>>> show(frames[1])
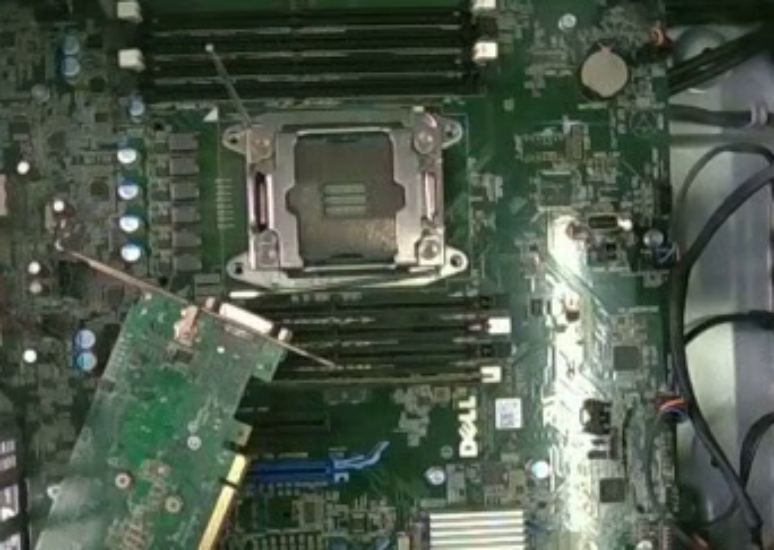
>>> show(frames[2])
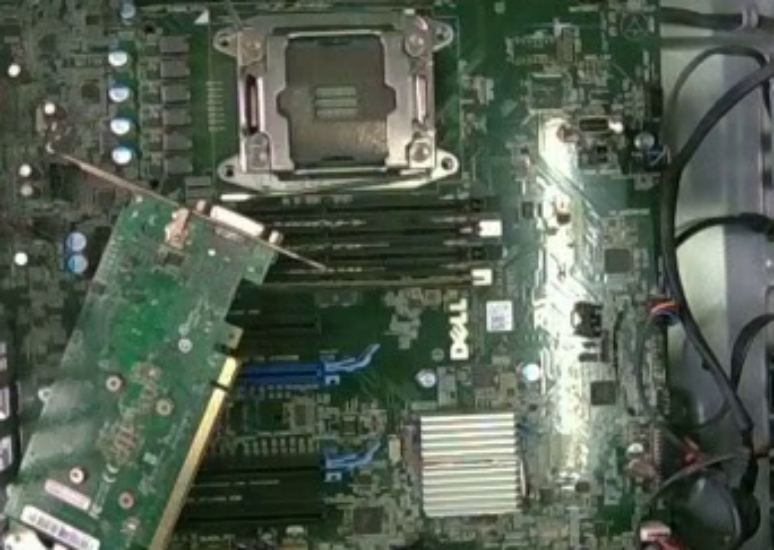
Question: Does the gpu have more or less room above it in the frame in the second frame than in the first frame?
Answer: less

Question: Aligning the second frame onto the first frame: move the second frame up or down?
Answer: down

